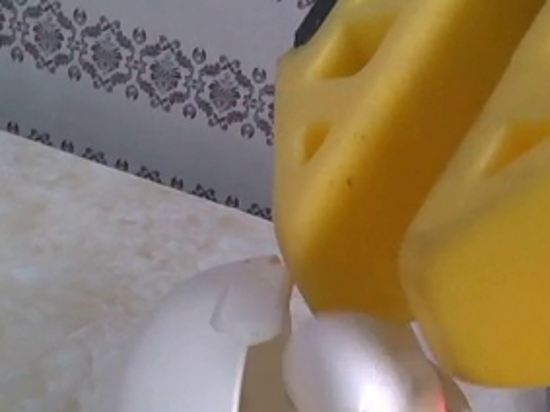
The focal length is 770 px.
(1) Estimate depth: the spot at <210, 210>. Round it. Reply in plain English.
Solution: The depth is 27 inches.
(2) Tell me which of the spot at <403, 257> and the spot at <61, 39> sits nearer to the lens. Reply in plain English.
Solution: Closer: the spot at <403, 257>
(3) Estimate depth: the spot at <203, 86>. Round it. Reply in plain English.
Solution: Depth: 29 inches.
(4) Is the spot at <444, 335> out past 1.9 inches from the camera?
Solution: Yep
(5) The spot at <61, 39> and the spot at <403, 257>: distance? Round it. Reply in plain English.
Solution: approx 30 inches
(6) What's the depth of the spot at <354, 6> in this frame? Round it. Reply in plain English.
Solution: I'd estimate 4 inches.
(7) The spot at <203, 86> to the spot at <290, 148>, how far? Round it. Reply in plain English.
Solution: Around 27 inches.
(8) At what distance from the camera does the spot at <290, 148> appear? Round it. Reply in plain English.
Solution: 3 inches from the camera.
